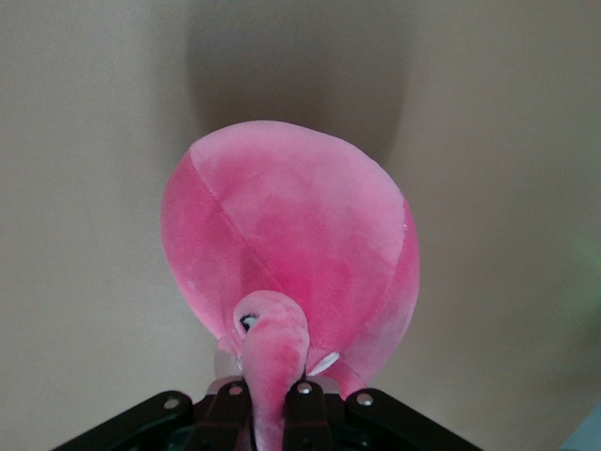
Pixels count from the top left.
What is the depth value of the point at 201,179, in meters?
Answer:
0.184
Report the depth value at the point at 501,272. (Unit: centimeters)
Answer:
47.0
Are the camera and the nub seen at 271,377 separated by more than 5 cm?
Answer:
yes
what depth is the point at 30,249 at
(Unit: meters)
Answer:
0.315
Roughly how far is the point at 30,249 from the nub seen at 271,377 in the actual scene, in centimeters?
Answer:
30.1
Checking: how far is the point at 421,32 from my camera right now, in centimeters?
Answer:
29.0
